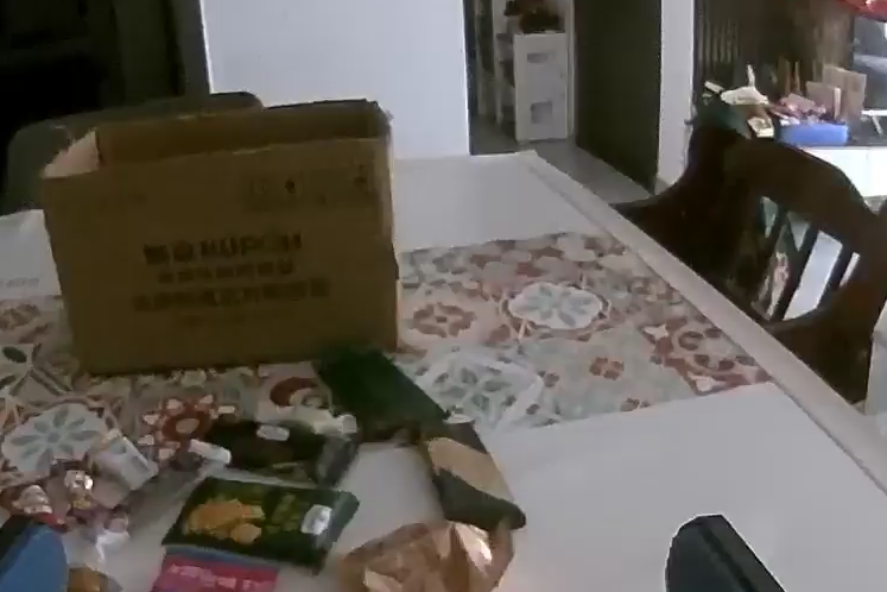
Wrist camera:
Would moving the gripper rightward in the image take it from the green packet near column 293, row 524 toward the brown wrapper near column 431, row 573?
Yes
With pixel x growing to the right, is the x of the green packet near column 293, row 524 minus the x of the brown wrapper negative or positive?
Negative
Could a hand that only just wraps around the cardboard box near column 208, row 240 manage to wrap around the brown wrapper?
Yes
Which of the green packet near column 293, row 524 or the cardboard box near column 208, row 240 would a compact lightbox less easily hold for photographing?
The cardboard box
